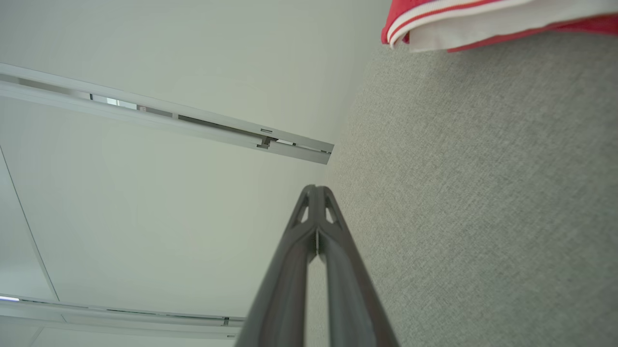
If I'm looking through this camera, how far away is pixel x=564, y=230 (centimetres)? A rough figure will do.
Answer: In camera coordinates, pixel x=564, y=230 has a depth of 10 cm.
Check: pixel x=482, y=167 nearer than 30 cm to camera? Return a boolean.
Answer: true
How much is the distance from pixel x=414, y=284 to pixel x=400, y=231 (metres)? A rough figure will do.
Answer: Straight-line distance, pixel x=414, y=284 to pixel x=400, y=231: 0.04 m.
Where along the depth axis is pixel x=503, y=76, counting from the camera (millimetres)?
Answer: Measured from the camera, pixel x=503, y=76 is 144 mm away.
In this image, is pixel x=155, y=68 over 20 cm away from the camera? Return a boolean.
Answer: true
